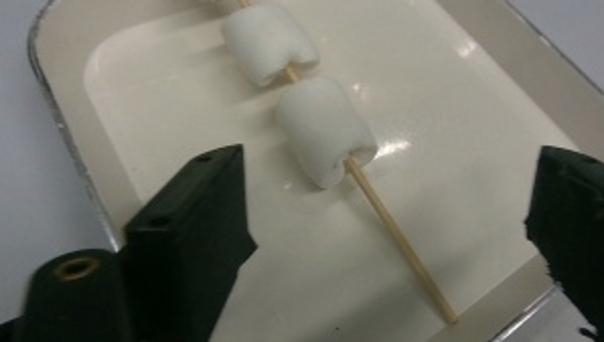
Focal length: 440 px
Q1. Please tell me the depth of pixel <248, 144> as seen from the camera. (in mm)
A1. 138 mm.

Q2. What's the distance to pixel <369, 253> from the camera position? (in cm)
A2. 12.4 cm.

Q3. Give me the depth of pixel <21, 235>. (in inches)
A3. 4.8 in.

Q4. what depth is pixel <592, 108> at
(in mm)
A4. 138 mm.

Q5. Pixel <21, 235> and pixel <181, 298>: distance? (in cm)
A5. 7.8 cm.

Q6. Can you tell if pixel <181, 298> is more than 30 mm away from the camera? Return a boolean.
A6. True

